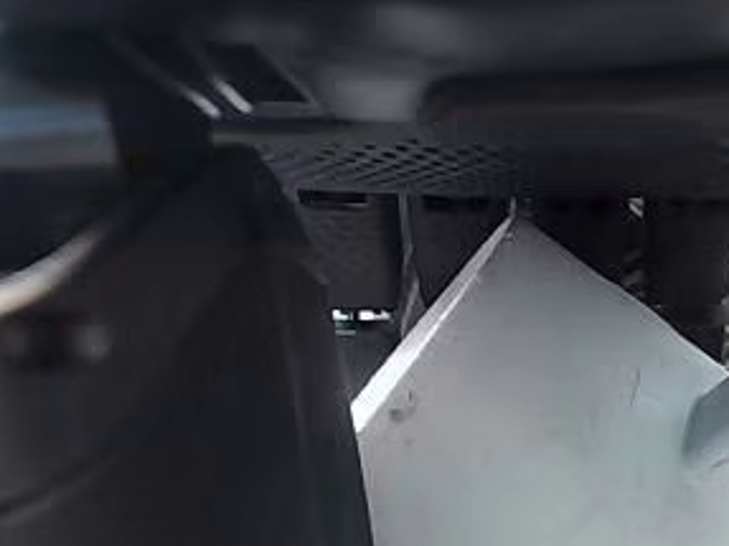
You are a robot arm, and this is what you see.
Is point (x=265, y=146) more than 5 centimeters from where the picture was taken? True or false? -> True.
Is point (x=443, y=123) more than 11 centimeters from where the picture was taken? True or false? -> False.
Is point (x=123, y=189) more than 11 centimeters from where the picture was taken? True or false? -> False.
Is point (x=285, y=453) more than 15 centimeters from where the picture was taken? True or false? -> False.
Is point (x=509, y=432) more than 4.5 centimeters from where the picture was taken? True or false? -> True.
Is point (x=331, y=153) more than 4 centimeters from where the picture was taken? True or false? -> True.
